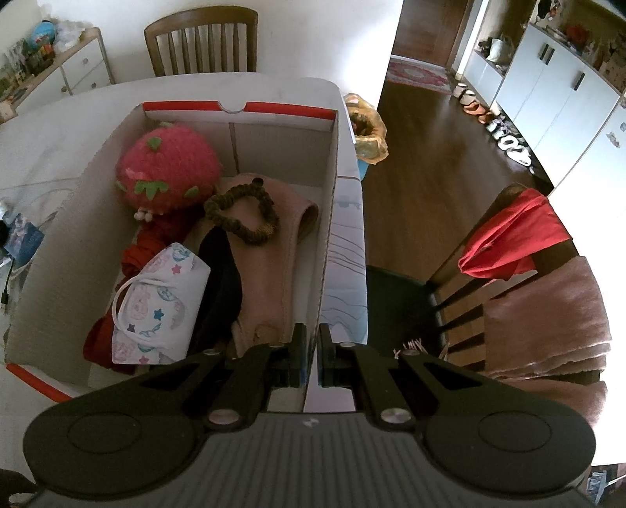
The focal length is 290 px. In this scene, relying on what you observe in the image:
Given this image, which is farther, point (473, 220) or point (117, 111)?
point (473, 220)

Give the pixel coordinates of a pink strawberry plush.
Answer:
(168, 168)

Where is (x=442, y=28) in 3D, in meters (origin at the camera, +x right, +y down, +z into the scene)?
(1.226, -2.177, 1.885)

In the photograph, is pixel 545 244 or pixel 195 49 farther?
pixel 195 49

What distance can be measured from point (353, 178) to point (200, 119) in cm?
18.9

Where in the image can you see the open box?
(325, 217)

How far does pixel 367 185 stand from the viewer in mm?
1348

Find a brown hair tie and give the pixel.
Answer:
(244, 213)

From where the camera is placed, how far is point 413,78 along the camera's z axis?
6.694ft

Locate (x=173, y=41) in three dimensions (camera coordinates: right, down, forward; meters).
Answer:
(-0.539, -0.858, 0.808)

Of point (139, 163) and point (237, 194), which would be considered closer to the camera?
point (139, 163)

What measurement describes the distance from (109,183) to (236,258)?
0.15 metres

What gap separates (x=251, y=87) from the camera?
43.9 centimetres

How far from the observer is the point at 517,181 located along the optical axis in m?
1.54

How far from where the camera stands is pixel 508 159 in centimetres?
164.2

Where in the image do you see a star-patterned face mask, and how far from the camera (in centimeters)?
[160, 301], 20.1 centimeters

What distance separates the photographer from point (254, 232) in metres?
0.25

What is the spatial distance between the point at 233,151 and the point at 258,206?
0.07m

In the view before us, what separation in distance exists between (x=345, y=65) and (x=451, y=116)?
1218 mm

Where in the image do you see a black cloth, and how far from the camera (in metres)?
(221, 281), 0.204 metres

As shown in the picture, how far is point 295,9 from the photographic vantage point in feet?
2.67

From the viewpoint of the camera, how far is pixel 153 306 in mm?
199

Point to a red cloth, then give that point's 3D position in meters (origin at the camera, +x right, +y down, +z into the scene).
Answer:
(141, 254), at (-0.147, -0.006, 0.222)
